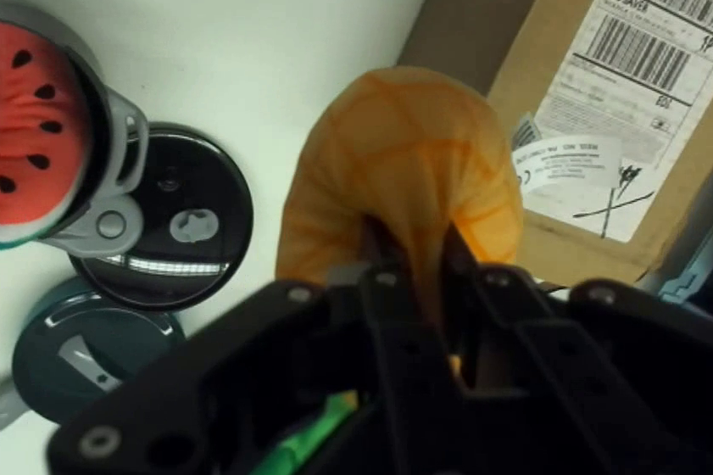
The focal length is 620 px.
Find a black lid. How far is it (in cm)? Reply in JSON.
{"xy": [193, 197], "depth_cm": 39.7}
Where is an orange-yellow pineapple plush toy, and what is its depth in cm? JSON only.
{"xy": [404, 163], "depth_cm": 15.9}
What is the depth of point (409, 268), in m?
0.144
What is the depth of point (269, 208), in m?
0.444
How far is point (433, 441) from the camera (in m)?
0.076
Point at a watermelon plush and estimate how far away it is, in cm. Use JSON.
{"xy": [35, 140], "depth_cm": 30.5}
